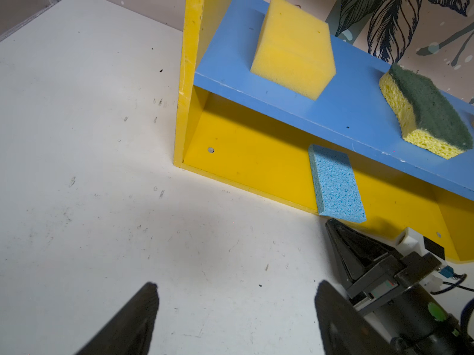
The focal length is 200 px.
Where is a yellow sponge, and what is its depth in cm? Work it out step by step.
Pixel: (293, 61)
Edges: (260, 32), (334, 65)
Size in the image = √((334 - 260)² + (65 - 32)²) = 81 px
Real size ≈ 7.2 cm
Depth = focal length × real size / size in the image = 200 × 7.2 / 81 = 17.8 cm
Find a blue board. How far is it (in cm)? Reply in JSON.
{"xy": [351, 117], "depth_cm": 20.6}
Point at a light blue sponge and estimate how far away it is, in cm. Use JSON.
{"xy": [339, 202], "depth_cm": 30.7}
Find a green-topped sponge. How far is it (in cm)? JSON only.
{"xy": [433, 127], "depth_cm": 19.9}
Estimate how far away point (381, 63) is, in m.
0.303
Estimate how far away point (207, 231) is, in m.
0.253
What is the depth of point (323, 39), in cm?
20.3
